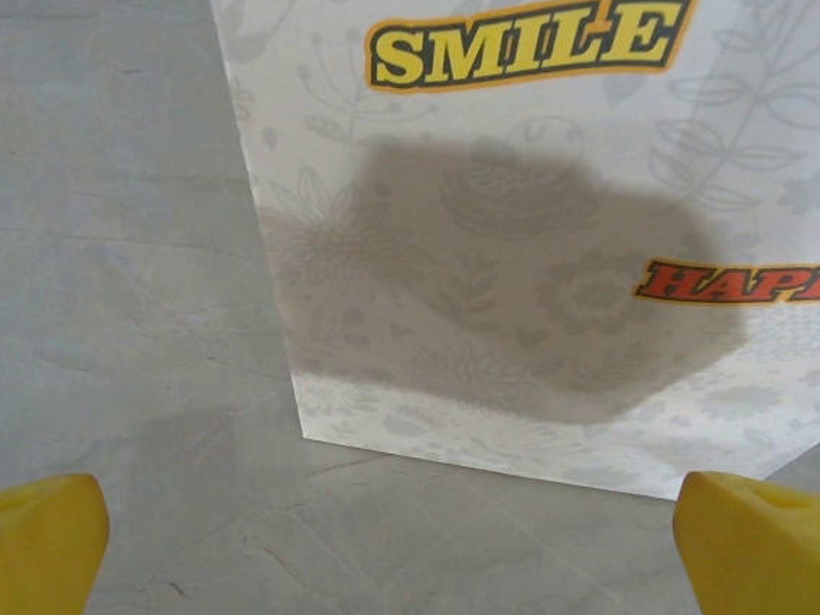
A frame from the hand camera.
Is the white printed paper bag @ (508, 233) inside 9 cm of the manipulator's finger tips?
Yes

